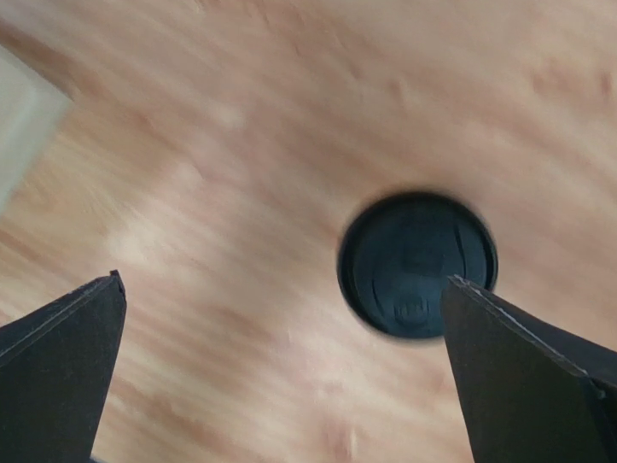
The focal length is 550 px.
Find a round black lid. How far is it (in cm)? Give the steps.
Location: (417, 262)
Edges: (357, 315), (470, 209)
Apparent size = sqrt((470 - 357)^2 + (315 - 209)^2) = 155 px
Real size ≈ 8.5 cm
Depth = focal length * real size / apparent size = 550 * 8.5 / 155 = 30.2 cm
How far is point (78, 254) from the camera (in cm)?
42.7
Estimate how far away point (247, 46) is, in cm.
39.4
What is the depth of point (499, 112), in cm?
38.2
